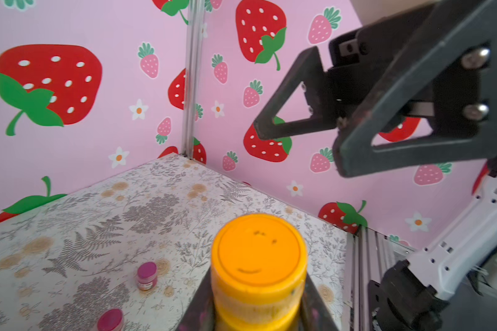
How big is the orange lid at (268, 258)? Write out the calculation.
Physical size ~ 3.0 cm
Edge pixels: (211, 258), (307, 258)
Size in the image = 307 - 211 = 96 px
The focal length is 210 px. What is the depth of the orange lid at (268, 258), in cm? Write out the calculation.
Depth = focal length * physical size / size in the image = 210 * 3.0 / 96 = 6.6 cm
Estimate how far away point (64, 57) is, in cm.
44.5
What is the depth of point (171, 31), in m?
0.644
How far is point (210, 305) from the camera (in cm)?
6.7
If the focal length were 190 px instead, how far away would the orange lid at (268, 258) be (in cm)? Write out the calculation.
Depth = focal length * physical size / size in the image = 190 * 3.0 / 96 = 5.9 cm
